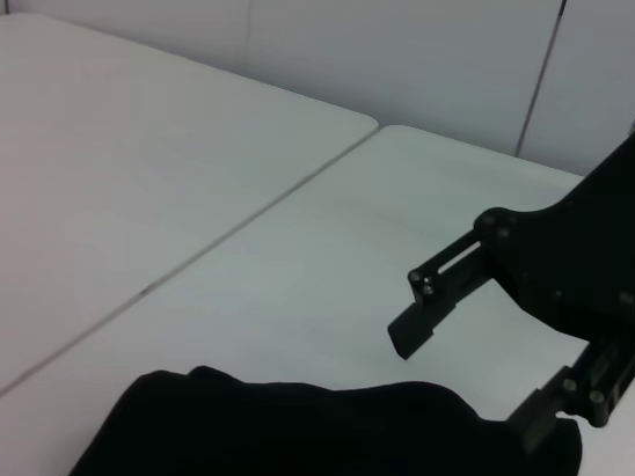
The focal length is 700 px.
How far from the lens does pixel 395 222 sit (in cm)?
63.8

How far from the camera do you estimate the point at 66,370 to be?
1.382 feet

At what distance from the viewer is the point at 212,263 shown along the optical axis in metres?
0.540

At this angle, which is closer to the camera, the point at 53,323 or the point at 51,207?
the point at 53,323

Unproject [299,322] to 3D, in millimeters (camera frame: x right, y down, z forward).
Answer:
(-13, 59, 490)

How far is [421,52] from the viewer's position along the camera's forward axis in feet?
2.725

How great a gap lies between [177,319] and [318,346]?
96mm

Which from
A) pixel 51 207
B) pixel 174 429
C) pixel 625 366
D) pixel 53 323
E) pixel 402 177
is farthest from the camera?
pixel 402 177

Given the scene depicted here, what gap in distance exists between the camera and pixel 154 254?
0.540 meters

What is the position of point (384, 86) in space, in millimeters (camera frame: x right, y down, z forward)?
(81, -186, 867)

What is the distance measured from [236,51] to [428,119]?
0.269 meters

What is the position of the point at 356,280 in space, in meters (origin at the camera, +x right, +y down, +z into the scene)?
(0.030, 0.033, 0.546)

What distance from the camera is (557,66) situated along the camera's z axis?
77.3 centimetres

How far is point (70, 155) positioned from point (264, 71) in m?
0.339

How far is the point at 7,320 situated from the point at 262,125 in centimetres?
40.6

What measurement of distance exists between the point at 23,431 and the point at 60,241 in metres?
0.195

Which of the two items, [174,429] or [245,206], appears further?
[245,206]

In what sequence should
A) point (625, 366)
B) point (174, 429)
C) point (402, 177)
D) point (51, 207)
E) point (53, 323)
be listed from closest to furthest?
point (625, 366)
point (174, 429)
point (53, 323)
point (51, 207)
point (402, 177)

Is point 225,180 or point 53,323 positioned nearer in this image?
point 53,323

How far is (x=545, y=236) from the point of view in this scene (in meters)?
0.310

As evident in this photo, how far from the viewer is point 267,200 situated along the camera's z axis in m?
0.640

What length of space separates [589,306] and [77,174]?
48.5 centimetres

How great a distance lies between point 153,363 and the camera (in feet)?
1.430
